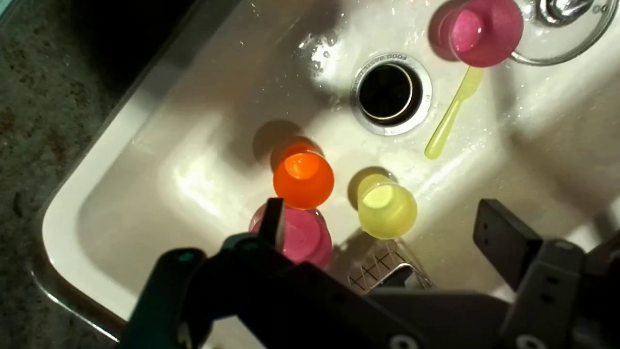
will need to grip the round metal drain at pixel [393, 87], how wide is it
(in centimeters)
Looks like 11.1 cm.
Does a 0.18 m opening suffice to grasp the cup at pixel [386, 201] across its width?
Yes
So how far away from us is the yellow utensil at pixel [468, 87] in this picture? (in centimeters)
About 48.9 cm.
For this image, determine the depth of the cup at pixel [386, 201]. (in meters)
0.498 m or so.
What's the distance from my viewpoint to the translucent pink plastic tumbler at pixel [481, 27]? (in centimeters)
I'd estimate 45.7 cm.
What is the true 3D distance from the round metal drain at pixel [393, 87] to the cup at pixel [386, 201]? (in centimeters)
Best guess: 15.9 cm.
